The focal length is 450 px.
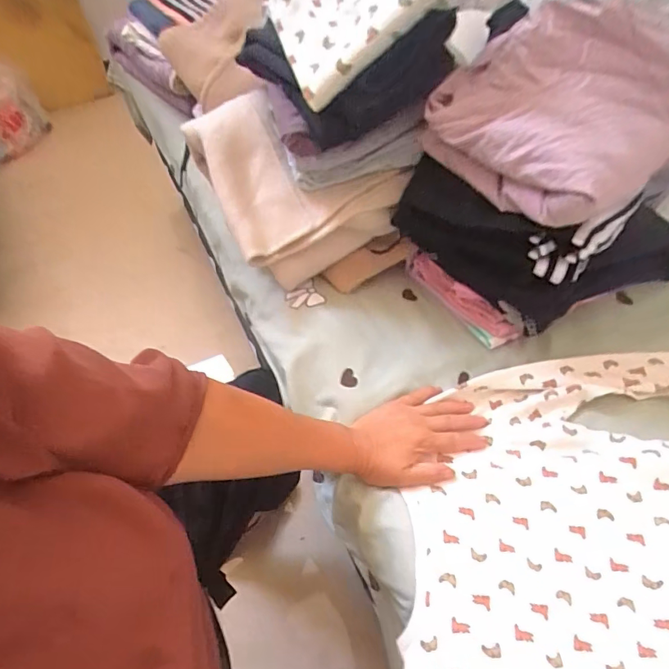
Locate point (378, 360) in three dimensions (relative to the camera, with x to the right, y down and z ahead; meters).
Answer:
(0.055, 0.037, 0.577)

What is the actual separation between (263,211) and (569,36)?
369mm

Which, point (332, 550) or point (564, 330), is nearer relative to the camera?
point (564, 330)

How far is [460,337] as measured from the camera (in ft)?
1.985

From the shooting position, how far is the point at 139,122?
4.372ft

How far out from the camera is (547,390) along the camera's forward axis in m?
0.556

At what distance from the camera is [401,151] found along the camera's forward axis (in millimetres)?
585

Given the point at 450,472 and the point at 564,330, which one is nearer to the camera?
the point at 450,472

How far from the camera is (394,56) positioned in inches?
19.38

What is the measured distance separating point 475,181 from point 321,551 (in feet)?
2.415

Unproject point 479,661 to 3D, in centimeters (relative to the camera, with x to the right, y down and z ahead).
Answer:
(13.1, 29.8, 38.1)

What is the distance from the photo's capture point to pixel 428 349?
1.925ft

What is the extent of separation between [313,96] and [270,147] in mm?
141

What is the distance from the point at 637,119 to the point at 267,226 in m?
0.413

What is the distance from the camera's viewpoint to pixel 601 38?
50.5 centimetres

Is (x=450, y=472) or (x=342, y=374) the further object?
(x=342, y=374)

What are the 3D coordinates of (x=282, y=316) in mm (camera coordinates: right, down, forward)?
(-74, -21, 634)

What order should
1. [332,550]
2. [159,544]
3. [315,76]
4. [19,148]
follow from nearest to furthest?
[159,544] < [315,76] < [332,550] < [19,148]

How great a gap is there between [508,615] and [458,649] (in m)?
0.056

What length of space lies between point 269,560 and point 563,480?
2.151ft

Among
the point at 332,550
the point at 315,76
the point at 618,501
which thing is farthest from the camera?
the point at 332,550

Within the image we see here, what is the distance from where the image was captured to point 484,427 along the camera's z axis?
536mm

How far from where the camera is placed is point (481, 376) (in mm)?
559
